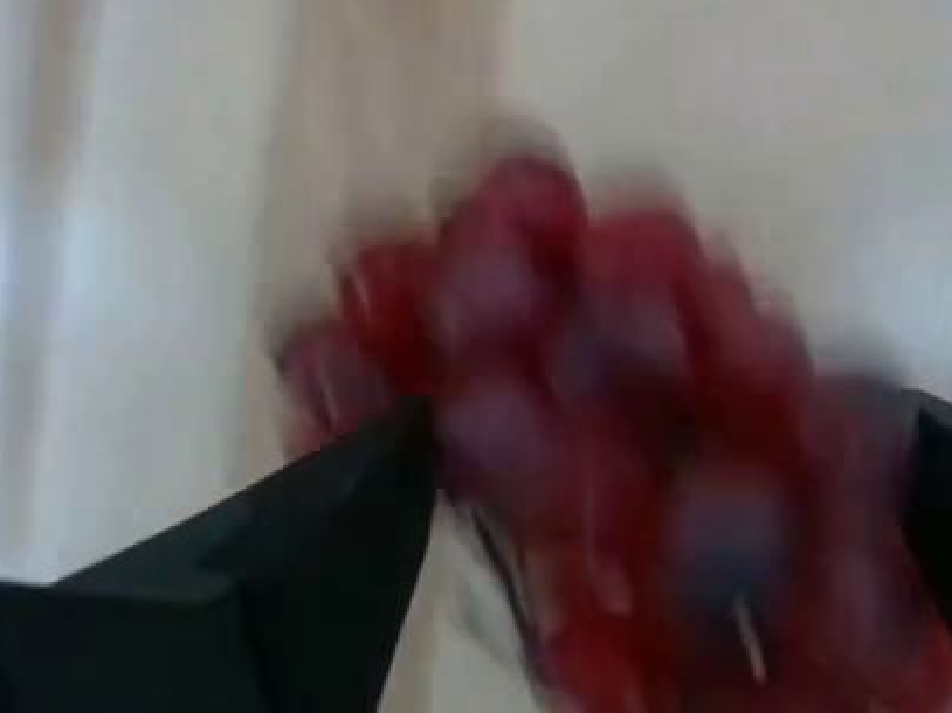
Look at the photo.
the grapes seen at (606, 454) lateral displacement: 0.8 cm to the left
